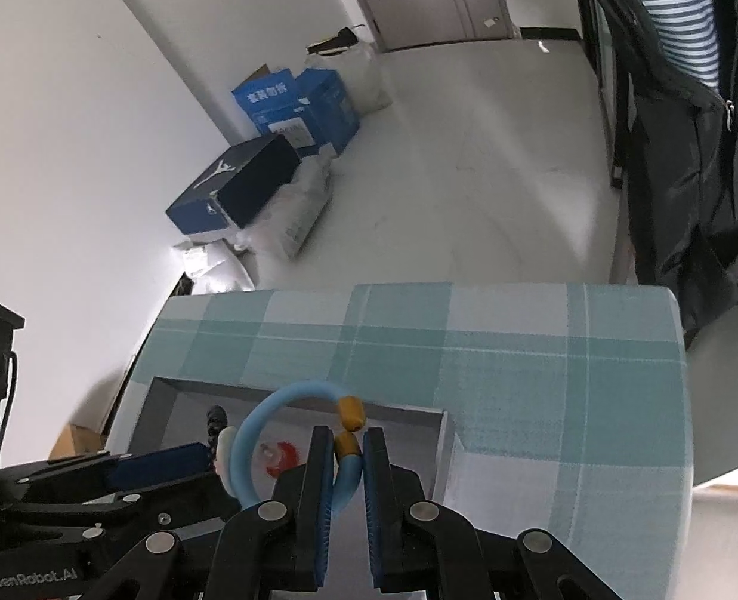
For this image, determine the depth of the surface at <280, 350>.
(A) 0.256 m (B) 0.406 m
A
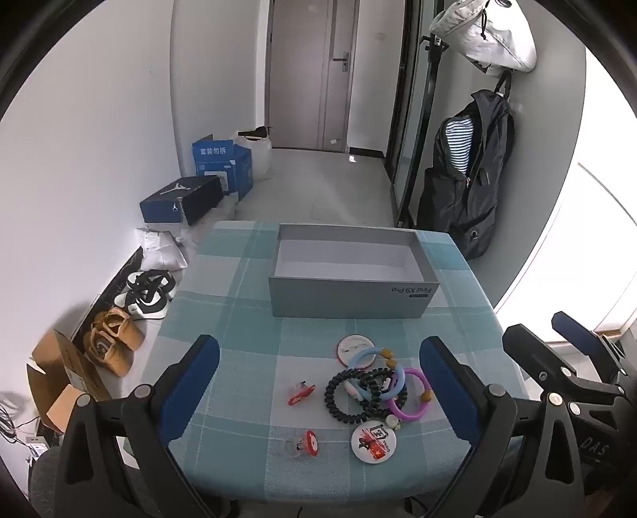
For this image, determine the depth of the surface at <365, 136>.
(A) 2.163 m (B) 1.423 m (C) 3.287 m
A
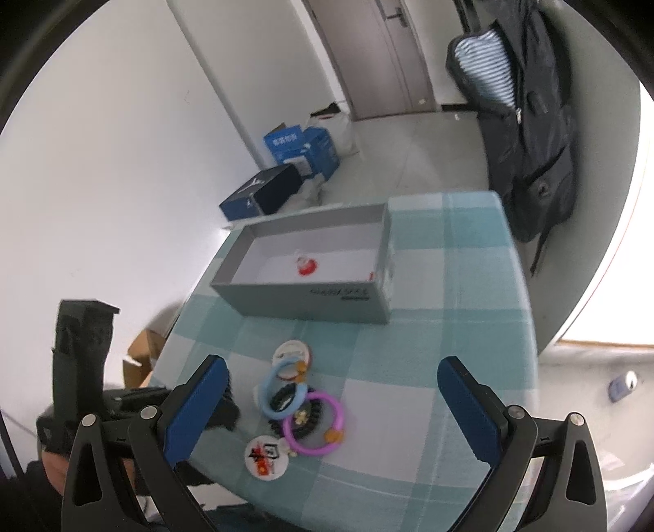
For this image, determine the depth of the surface at <361, 425>.
(A) 0.263 m (B) 0.399 m (C) 0.174 m (D) 0.115 m
C
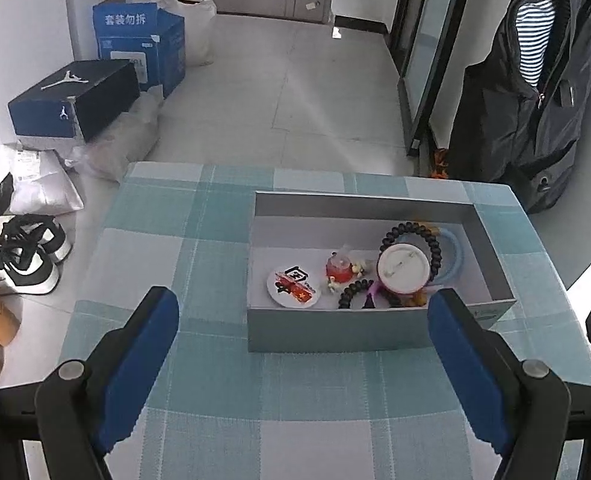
For this image, determine the depth of the surface at <418, 116>.
(A) 2.200 m (B) 0.509 m (C) 1.058 m (D) 4.574 m
C
